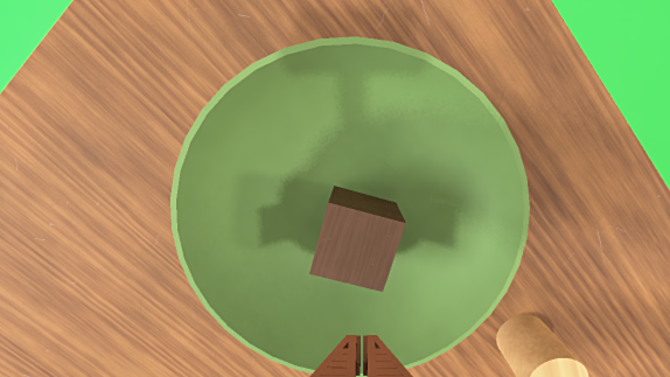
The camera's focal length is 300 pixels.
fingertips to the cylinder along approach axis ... 6 cm.
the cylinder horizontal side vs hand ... Right.
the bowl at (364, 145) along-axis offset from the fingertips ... 9 cm.
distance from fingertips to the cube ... 6 cm.
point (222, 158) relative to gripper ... Left: 8 cm, up: 7 cm, forward: 7 cm.
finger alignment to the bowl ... Right: 0 cm, up: 8 cm.
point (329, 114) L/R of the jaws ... Left.
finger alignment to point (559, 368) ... Right: 13 cm, down: 7 cm.
